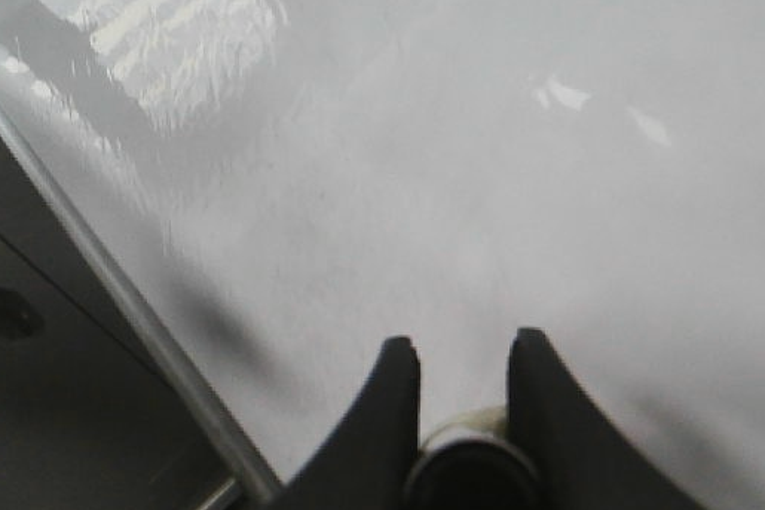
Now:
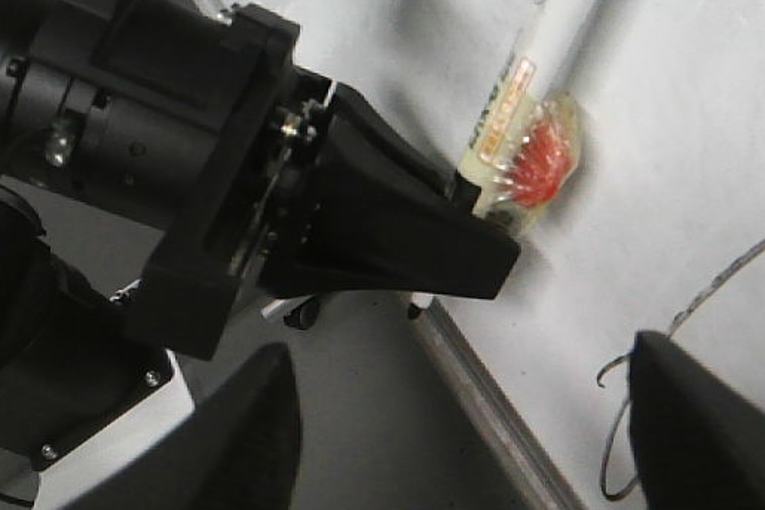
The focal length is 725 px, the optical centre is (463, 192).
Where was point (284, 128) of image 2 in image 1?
moved
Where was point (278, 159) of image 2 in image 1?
moved
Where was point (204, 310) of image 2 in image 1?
moved
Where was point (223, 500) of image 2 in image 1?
on the gripper
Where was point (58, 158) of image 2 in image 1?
moved
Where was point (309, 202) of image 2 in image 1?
moved
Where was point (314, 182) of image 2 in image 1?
moved
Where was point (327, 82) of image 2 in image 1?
moved
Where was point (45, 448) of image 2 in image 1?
out of view
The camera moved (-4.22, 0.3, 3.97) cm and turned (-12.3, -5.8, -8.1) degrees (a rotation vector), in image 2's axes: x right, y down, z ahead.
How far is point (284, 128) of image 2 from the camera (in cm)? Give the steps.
Match in image 1: it moved, so can't triangulate
Depth ≈ 20.0 cm
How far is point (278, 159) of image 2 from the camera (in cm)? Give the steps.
Match in image 1: it moved, so can't triangulate
Depth ≈ 20.1 cm
